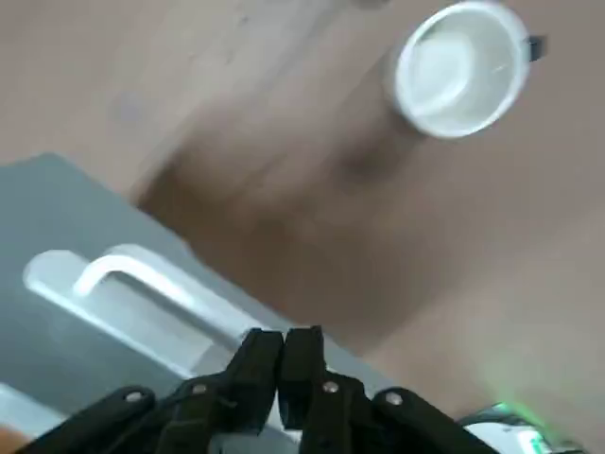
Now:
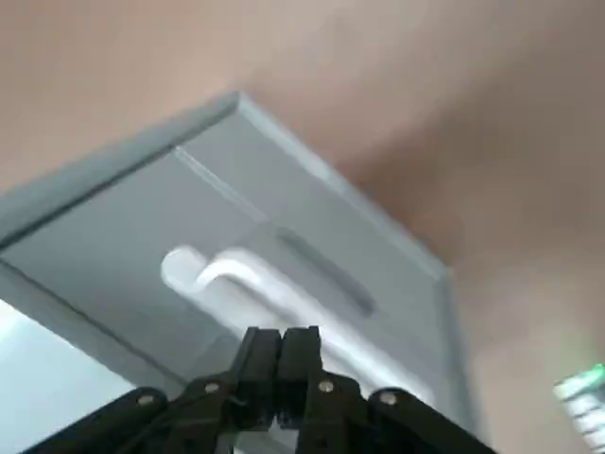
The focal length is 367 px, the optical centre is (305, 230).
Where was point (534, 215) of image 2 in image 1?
[334, 327]
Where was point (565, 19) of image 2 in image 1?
[312, 190]
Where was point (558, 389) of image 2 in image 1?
out of view
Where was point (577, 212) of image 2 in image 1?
[366, 323]
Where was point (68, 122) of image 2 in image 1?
out of view
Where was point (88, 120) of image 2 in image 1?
out of view
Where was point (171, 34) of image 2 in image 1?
out of view
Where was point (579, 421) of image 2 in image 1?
out of view
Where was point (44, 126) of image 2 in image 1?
out of view
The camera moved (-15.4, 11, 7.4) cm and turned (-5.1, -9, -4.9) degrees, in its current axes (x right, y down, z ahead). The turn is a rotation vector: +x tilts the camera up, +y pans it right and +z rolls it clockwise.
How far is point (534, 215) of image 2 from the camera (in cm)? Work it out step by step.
Match in image 1: (334, 327)
Lens distortion: small
Without the rotation = (334, 327) rotated by (5.1, 9, 4.9) degrees = (385, 299)
Shift in x = 385 - 534 = -149 px
Pixels from centre = 385 - 305 = 80 px
Depth = (focal length * move right - pixels from centre * move ahead) / shift = (367 * (-15.4) - 80 * 7.4) / (-149) = (-5651.8 - 592) / (-149) = -6243.8 / (-149) = 41.9 cm
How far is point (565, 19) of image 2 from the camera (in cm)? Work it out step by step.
Match in image 1: (312, 190)
Lens distortion: small
Without the rotation = (312, 190) rotated by (5.1, 9, 4.9) degrees = (376, 159)
Shift in x = 376 - 565 = -189 px
Pixels from centre = 376 - 305 = 71 px
Depth = (focal length * move right - pixels from centre * move ahead) / shift = (367 * (-15.4) - 71 * 7.4) / (-189) = (-5651.8 - 525.4) / (-189) = -6177.2 / (-189) = 32.7 cm
